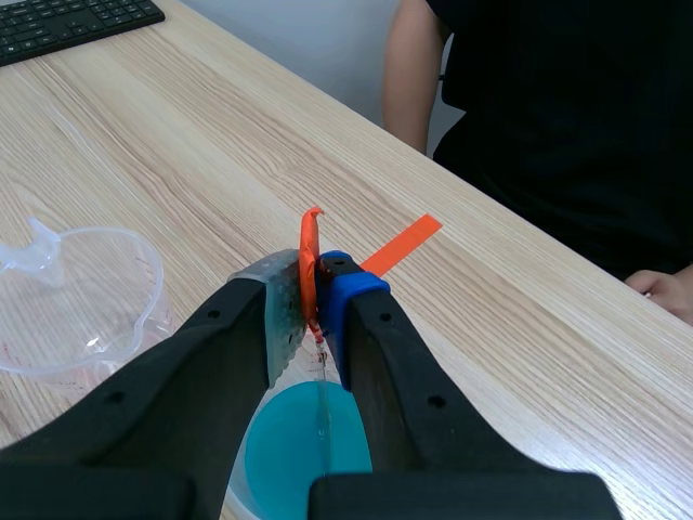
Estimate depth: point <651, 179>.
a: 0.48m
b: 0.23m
a
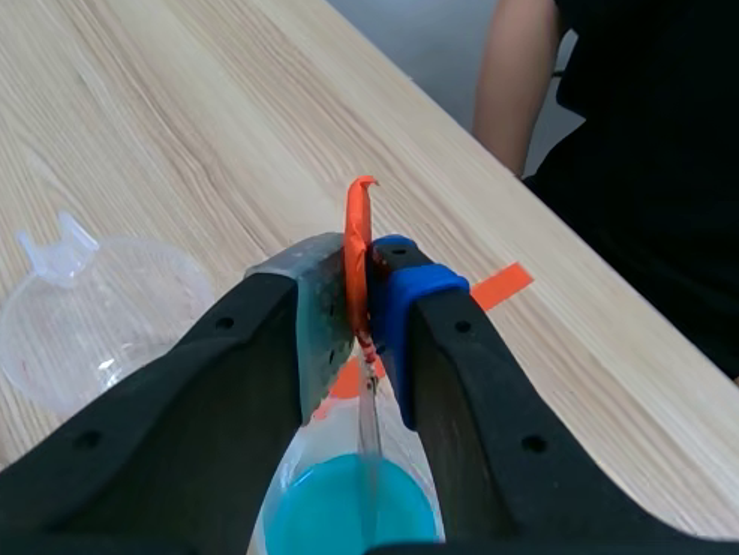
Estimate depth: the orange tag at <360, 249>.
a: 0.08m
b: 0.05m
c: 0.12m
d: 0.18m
c
